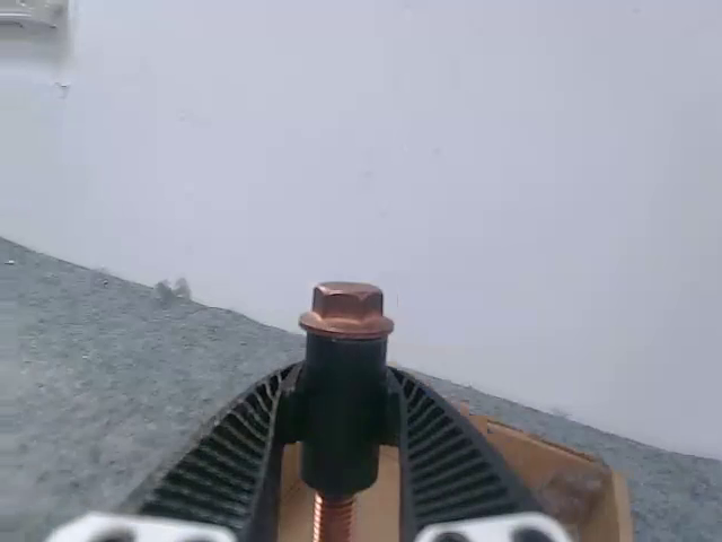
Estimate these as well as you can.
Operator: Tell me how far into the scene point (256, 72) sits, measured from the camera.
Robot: 43.3 centimeters.
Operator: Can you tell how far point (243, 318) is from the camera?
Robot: 46.3 centimeters.
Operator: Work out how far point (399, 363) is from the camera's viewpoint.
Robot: 43.0 centimeters.
